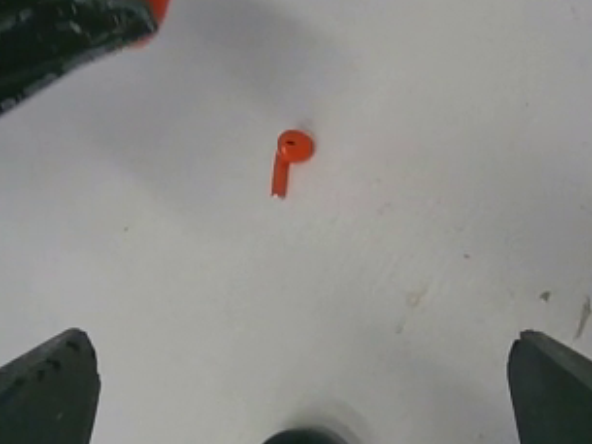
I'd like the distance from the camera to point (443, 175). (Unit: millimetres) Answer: Around 319 millimetres.
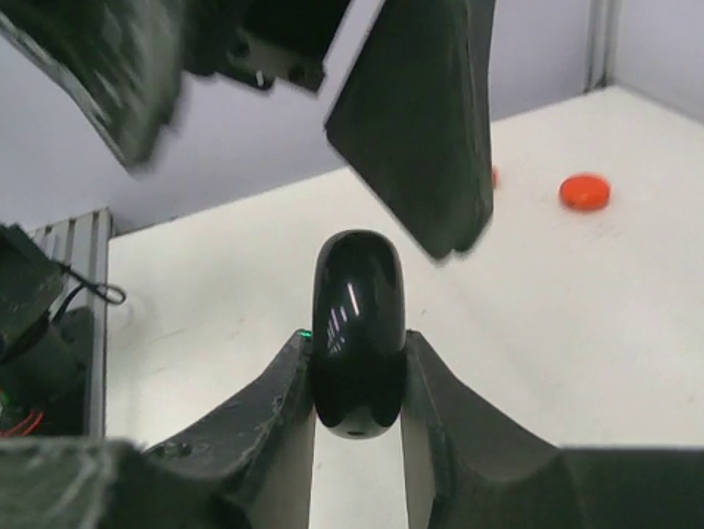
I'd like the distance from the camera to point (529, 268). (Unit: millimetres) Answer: Around 514 millimetres.
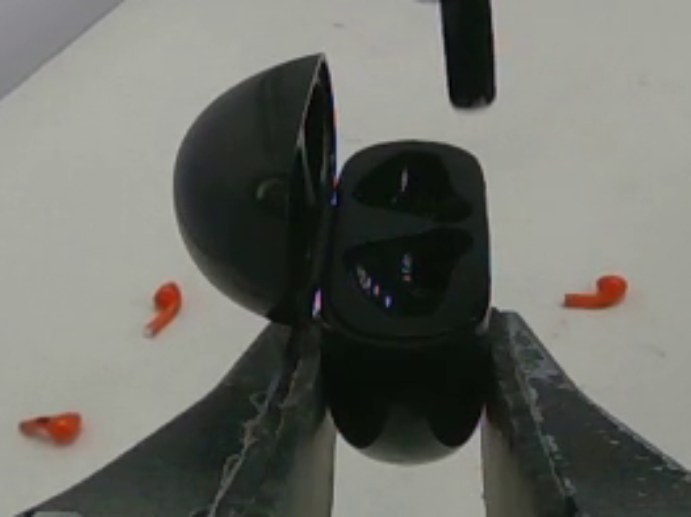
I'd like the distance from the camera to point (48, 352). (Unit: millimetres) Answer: Around 559 millimetres.
